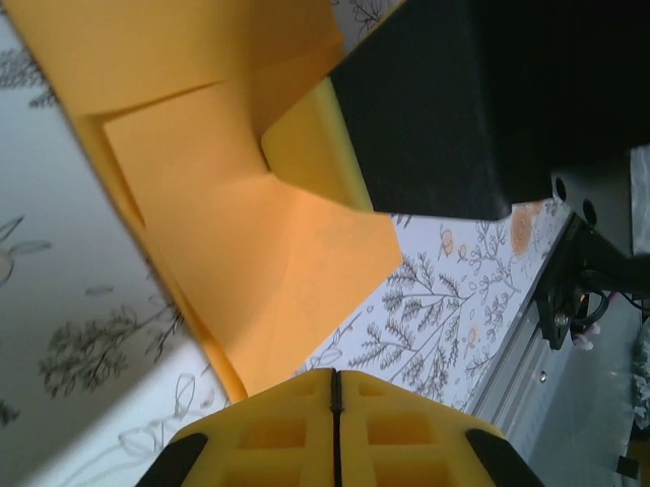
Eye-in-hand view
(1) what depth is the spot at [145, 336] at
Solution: 10.3 cm
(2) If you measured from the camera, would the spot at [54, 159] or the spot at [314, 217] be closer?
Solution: The spot at [54, 159]
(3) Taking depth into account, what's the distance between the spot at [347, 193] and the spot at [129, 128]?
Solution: 5.6 cm
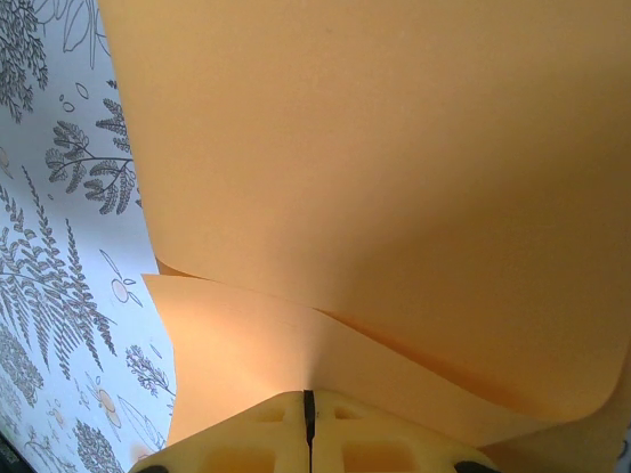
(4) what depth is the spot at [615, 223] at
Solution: 5.1 cm
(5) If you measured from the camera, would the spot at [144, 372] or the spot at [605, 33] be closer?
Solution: The spot at [605, 33]
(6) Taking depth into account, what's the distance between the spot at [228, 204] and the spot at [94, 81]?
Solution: 5.1 cm
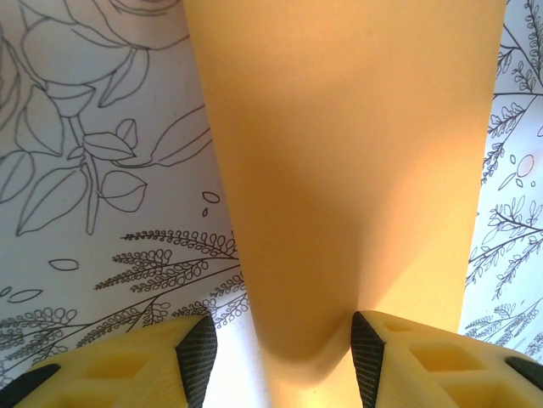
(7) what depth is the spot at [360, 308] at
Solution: 10.7 cm
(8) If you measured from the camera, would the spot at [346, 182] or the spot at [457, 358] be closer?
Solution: The spot at [457, 358]
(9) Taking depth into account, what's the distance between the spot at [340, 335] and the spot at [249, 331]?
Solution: 3.2 cm
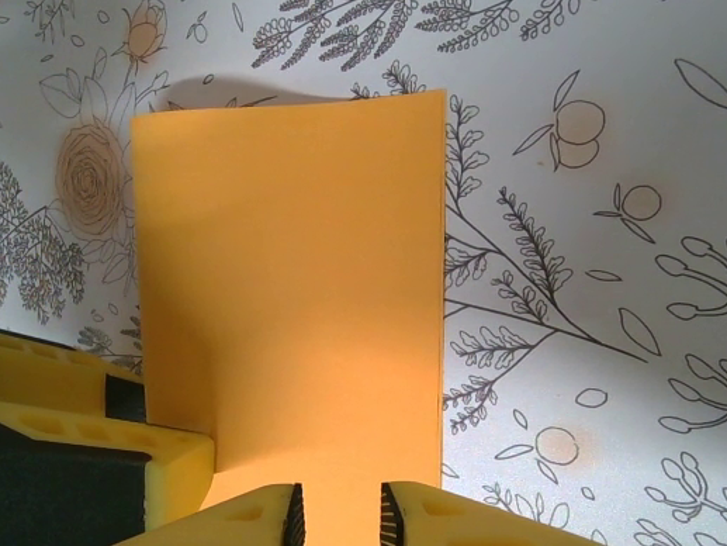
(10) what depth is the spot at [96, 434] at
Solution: 12.2 cm
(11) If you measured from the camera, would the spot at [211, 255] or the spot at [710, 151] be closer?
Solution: The spot at [710, 151]
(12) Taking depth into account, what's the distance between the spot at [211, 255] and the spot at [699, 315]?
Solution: 11.6 cm
